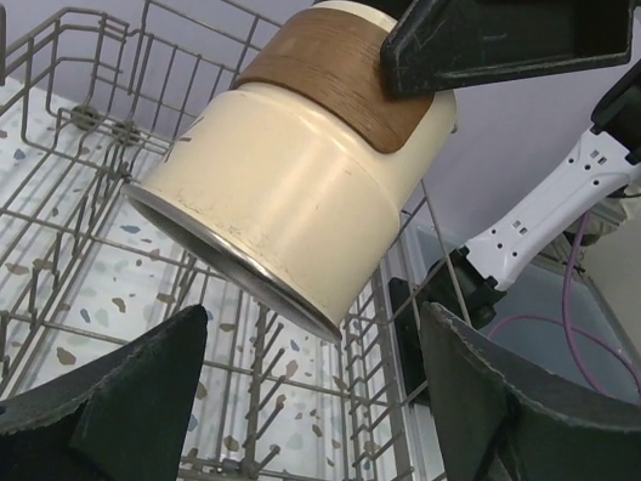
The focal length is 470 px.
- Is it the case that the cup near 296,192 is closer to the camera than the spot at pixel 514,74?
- yes
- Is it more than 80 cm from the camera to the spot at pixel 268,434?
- no
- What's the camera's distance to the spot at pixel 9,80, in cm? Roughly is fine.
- approx. 64 cm
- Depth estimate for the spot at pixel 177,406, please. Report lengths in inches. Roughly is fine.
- approx. 5 in
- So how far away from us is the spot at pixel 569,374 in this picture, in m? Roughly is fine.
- approx. 0.74 m
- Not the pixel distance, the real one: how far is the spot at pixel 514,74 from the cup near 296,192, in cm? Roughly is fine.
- approx. 8 cm
